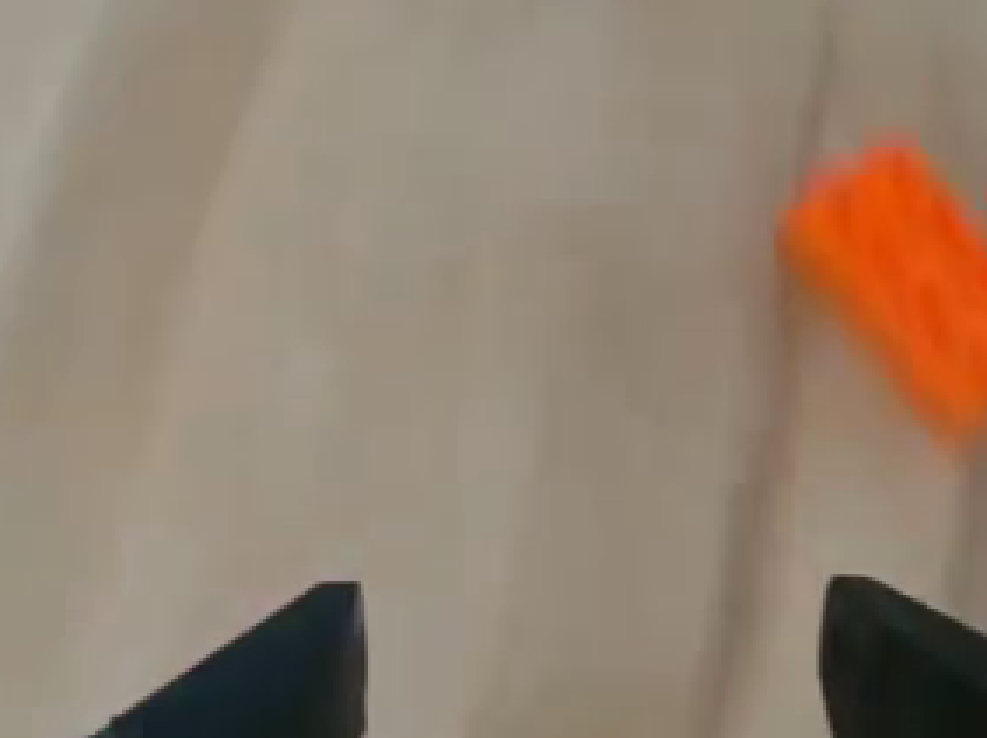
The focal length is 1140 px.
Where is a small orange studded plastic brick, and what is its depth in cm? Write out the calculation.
Pixel: (894, 253)
Edge pixels: (866, 337), (986, 235)
Size in the image = sqrt((986 - 866)^2 + (337 - 235)^2) = 157 px
Real size ≈ 3.4 cm
Distance = focal length * real size / size in the image = 1140 * 3.4 / 157 = 24.7 cm
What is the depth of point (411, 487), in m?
0.260
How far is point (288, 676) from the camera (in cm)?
8.3
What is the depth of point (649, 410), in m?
0.262
